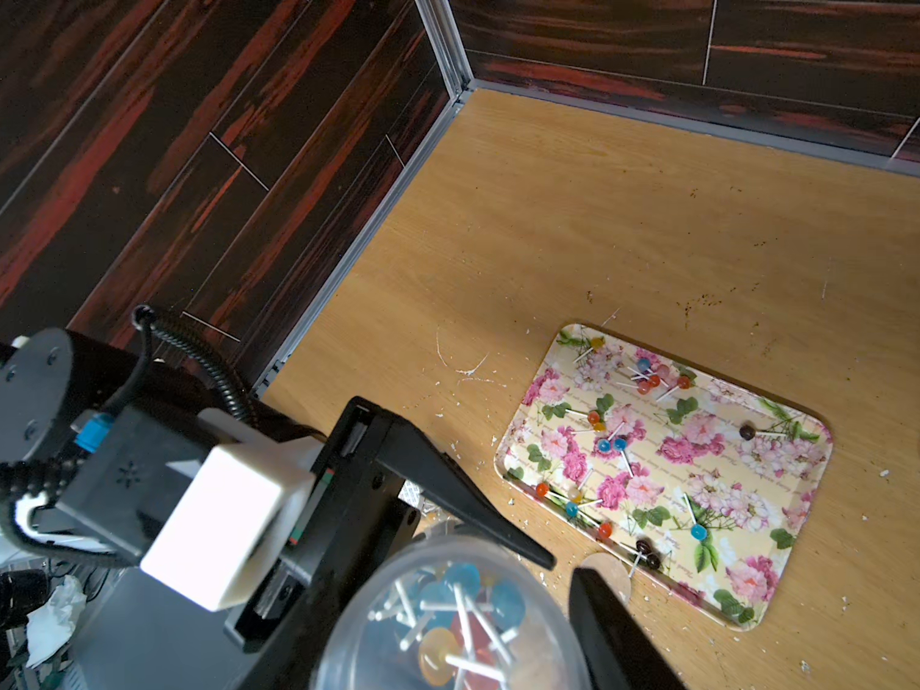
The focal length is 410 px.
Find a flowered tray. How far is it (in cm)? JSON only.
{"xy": [695, 466], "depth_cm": 44.3}
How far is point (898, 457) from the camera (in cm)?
38.7
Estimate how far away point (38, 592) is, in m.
0.753
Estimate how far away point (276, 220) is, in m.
0.697
